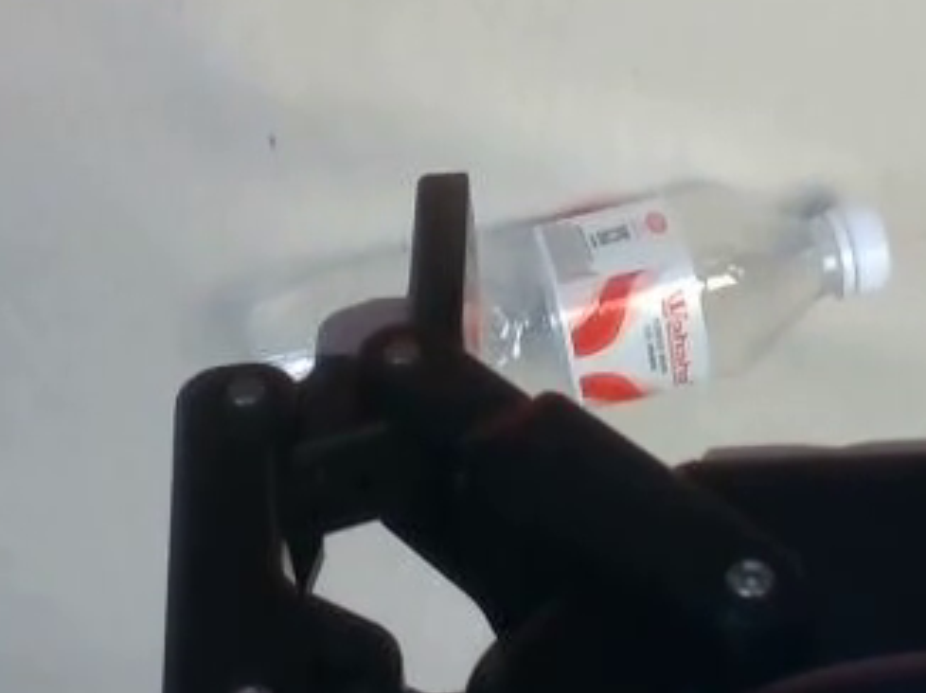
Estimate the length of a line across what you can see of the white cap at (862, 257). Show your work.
Actual span ≈ 3.1 cm
Edges: (849, 204), (870, 290)
Span in pixels = √((870 - 849)² + (290 - 204)²) = 89 px
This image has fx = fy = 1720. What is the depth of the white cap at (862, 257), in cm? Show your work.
Distance from the camera = focal length · actual span / span in pixels = 1720 · 3.1 / 89 = 59.9 cm
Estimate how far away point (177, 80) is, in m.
0.559
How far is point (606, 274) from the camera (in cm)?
58.3
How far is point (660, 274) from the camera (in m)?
0.582
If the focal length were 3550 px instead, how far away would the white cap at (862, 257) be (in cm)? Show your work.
Distance from the camera = focal length · actual span / span in pixels = 3550 · 3.1 / 89 = 123.7 cm
